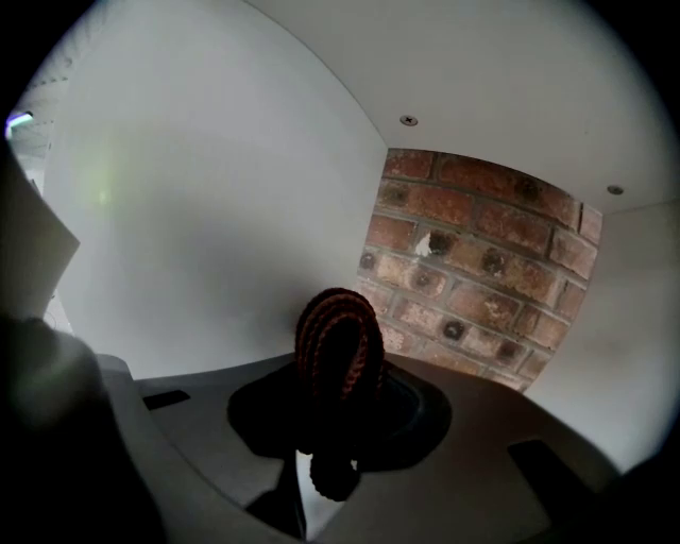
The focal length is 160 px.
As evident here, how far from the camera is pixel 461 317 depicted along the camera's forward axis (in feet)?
0.67

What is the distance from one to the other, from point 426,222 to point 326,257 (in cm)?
17.4

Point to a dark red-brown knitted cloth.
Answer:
(341, 330)

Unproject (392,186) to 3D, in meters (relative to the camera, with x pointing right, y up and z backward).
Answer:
(0.083, 0.136, -0.239)

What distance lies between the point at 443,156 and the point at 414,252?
15.5 cm

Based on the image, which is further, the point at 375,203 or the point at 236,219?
the point at 375,203

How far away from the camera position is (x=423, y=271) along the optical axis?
232 millimetres

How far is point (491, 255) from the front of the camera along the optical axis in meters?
0.17

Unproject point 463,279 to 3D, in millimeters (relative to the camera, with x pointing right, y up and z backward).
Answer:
(176, -14, -200)

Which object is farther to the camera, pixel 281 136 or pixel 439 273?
pixel 439 273

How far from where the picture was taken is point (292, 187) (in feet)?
0.28

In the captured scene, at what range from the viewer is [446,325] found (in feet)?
0.72

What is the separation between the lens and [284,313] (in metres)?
0.12

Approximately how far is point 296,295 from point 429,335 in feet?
0.75

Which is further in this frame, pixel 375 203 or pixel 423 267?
pixel 375 203

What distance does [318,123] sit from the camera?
0.08 meters

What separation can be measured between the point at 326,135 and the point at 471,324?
0.29 metres

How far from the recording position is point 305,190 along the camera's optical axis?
3.62 inches
